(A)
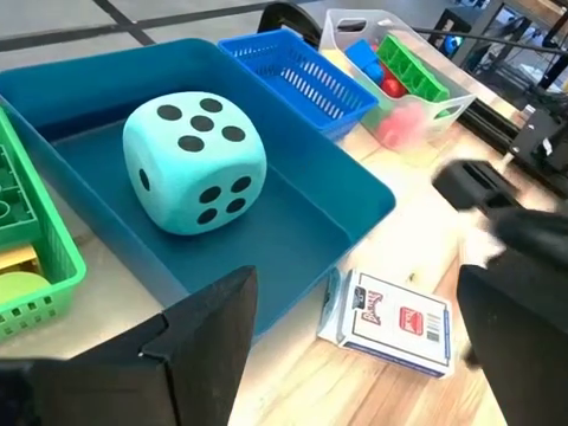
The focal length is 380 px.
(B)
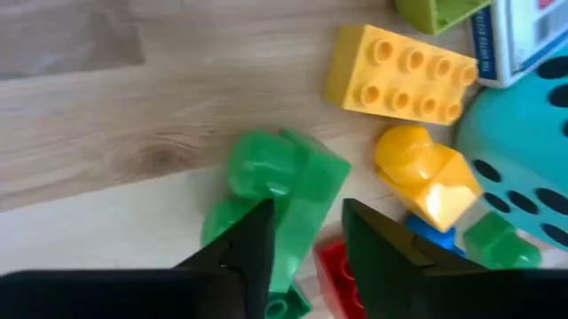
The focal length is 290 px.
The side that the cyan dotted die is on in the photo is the right.
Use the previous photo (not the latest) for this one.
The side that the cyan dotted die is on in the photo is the left.
